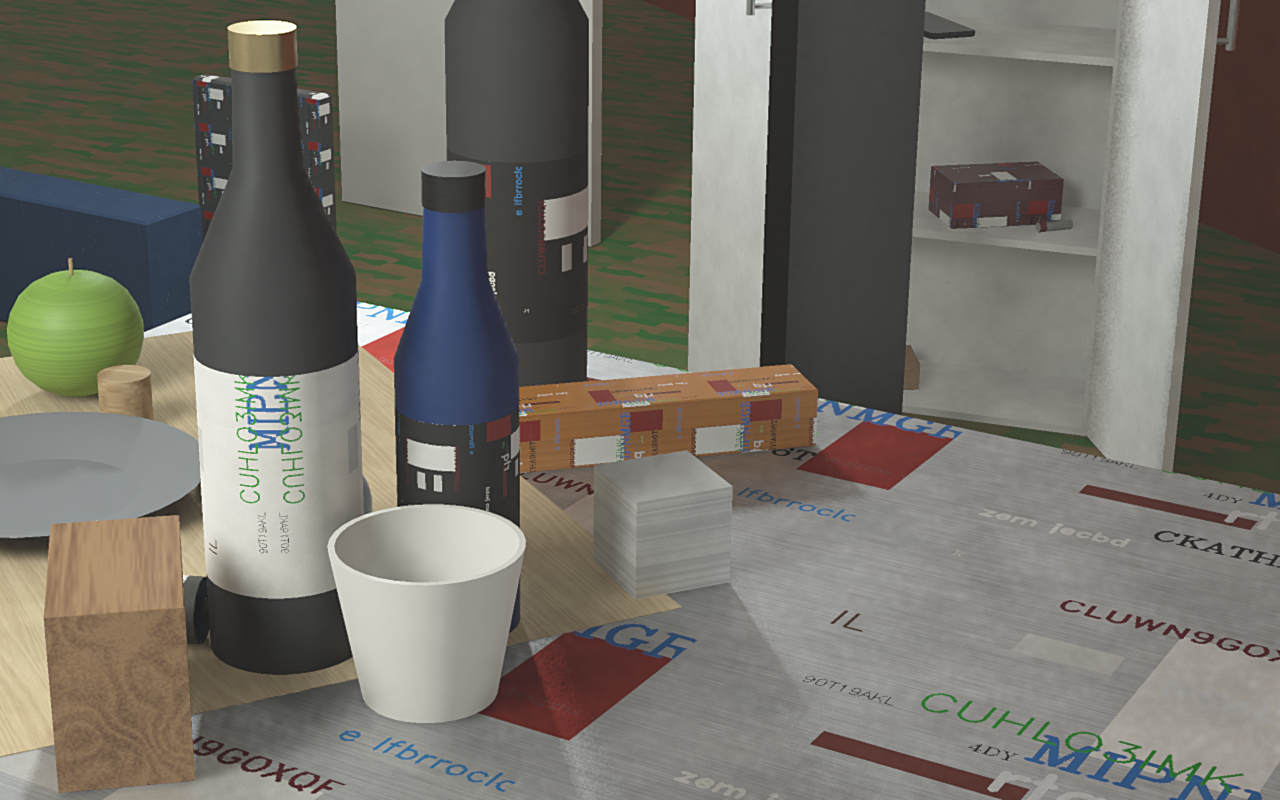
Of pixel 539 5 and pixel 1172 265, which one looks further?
pixel 1172 265

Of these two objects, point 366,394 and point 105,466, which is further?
point 366,394

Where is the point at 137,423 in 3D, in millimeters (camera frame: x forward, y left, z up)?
(1342, 295, -14)

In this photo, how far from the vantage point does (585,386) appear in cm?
135.5

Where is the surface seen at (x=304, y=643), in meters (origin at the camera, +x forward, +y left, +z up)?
(1.081, 0.158, -0.115)

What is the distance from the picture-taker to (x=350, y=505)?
1077mm

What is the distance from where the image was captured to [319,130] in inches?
138.59

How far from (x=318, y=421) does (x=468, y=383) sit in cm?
7.3

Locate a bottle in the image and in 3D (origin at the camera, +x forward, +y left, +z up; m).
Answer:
(457, 363), at (1.067, 0.085, 0.017)

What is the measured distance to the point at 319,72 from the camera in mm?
5139

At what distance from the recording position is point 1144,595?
118.0 centimetres

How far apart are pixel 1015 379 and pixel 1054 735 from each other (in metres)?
2.263

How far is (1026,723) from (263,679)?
356 mm

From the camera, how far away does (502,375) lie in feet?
3.537

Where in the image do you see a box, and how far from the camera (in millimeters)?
[665,417], 1335 millimeters

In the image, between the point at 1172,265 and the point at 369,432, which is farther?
the point at 1172,265

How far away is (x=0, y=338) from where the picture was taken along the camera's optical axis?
3.407 m

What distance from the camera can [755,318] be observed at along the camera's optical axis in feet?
9.832

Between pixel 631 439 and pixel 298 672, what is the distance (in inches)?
12.32
